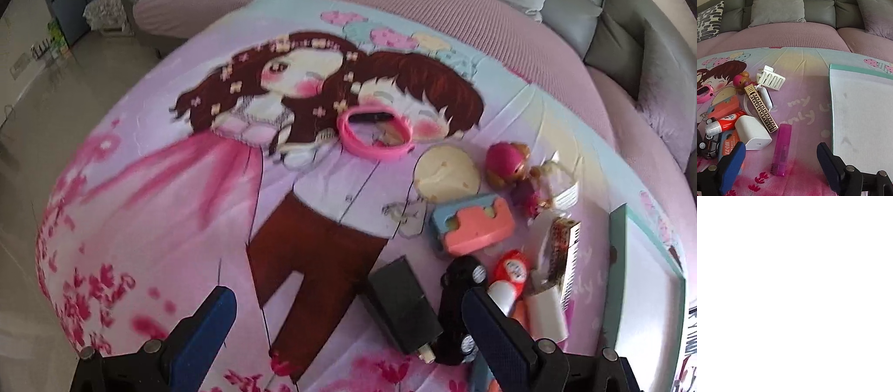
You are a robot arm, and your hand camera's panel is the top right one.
Can I get the width of the purple lighter seen at 782,147?
Answer:
2 cm
